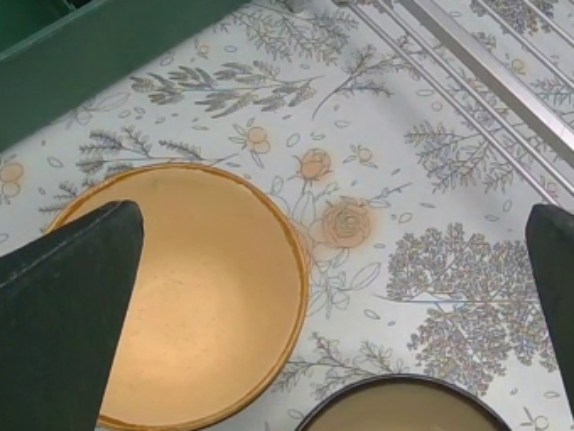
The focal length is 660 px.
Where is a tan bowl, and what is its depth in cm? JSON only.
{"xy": [220, 298], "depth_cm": 27.8}
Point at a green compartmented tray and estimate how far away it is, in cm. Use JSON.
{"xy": [36, 56], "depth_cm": 30.8}
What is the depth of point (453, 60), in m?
0.42
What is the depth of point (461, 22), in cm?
42.8
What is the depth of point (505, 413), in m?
0.33
